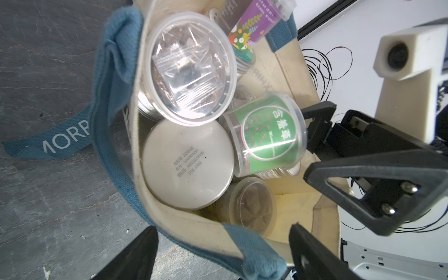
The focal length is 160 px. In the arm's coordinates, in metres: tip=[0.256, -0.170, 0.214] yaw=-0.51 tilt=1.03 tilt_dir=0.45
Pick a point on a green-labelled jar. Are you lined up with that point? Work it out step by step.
Green-labelled jar: pixel (266, 136)
Going straight down, the gripper lands at: (129, 209)
Offset right in the picture ≈ 0.058 m
Offset up in the picture ≈ 0.070 m
Picture right, in the arm's axes = (cos(yaw), sin(yaw)) = (cos(-0.51), sin(-0.51)) = (0.873, -0.488)
Picture up, in the arm's axes = (-sin(yaw), cos(yaw)) = (0.488, 0.873)
Move = offset right · picture right + offset up · picture up = 0.058 · (0.873, -0.488) + 0.070 · (0.488, 0.873) = (0.085, 0.033) m
Goal = tip + move = (0.256, -0.170) + (0.085, 0.033) = (0.341, -0.137) m
Distance to move = √(0.085² + 0.033²) = 0.091 m
Lined up (within 0.02 m)? 0.091 ≥ 0.02, so no
